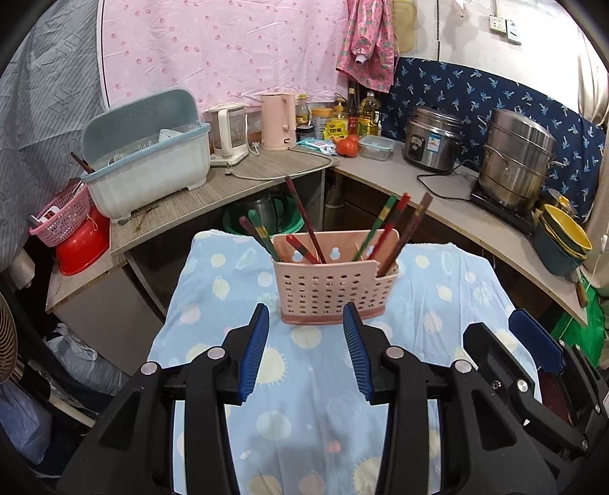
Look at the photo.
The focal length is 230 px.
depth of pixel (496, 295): 37.8 cm
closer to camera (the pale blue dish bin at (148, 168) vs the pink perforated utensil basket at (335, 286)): the pink perforated utensil basket
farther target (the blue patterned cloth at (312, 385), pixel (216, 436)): the blue patterned cloth at (312, 385)
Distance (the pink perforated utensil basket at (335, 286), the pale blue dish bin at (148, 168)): 55.1 cm
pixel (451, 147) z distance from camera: 75.6 cm
